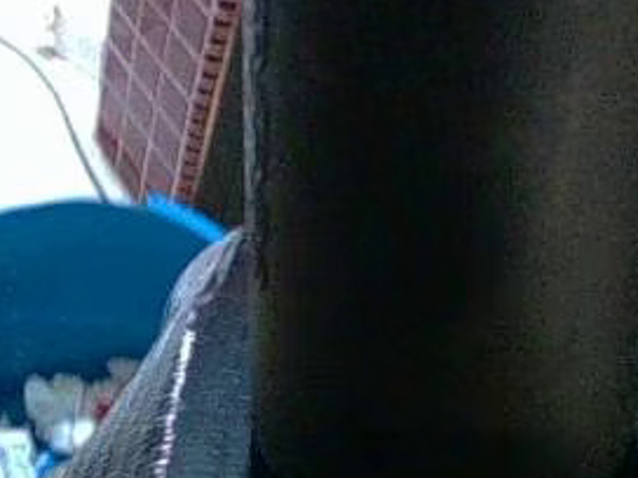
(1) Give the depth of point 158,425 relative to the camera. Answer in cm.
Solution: around 6.3 cm
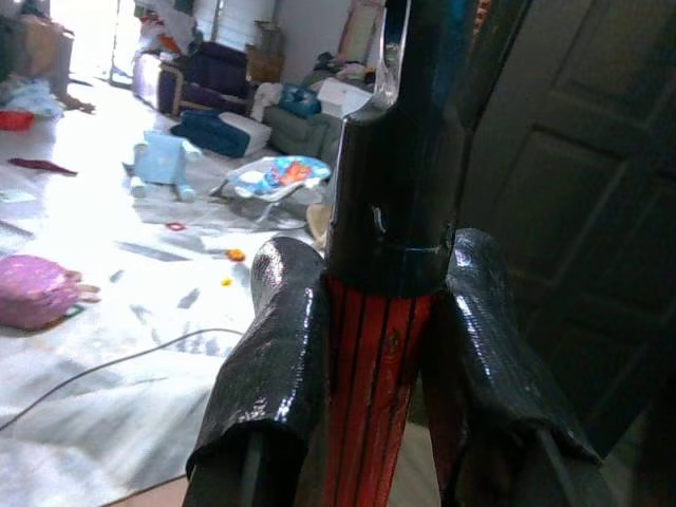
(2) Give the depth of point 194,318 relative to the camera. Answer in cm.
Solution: around 147.8 cm
